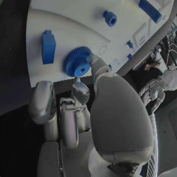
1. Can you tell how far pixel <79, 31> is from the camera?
approx. 0.083 metres
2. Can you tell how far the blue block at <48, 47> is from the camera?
approx. 0.054 metres
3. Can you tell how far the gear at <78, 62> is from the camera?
approx. 0.111 metres
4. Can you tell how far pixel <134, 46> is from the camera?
approx. 0.213 metres
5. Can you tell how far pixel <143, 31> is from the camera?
approx. 0.135 metres
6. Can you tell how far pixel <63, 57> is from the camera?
approx. 0.107 metres
